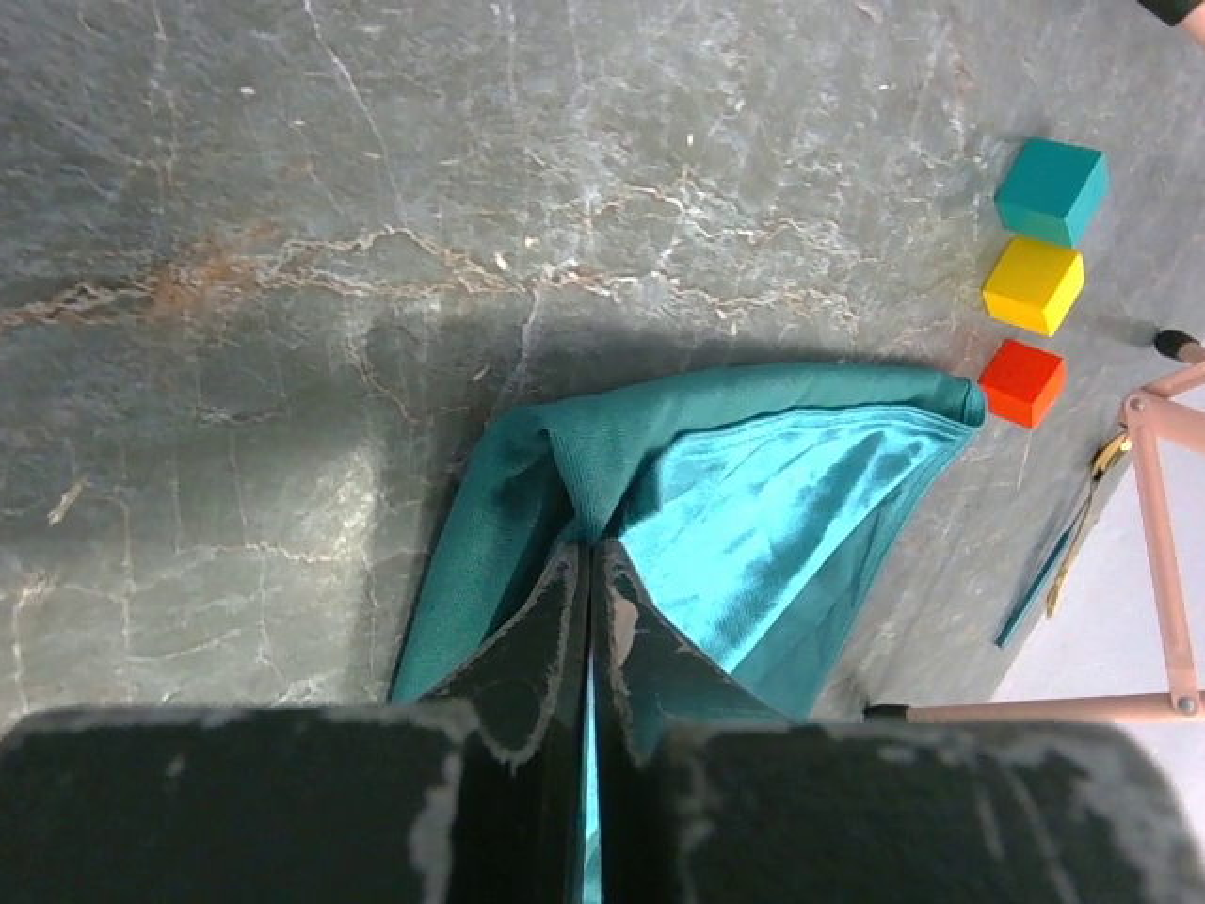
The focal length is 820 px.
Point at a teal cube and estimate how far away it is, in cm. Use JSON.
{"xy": [1055, 187], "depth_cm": 27.3}
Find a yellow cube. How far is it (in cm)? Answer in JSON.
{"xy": [1038, 274], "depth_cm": 30.1}
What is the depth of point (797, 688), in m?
0.349
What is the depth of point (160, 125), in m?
0.102
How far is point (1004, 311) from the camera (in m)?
0.316
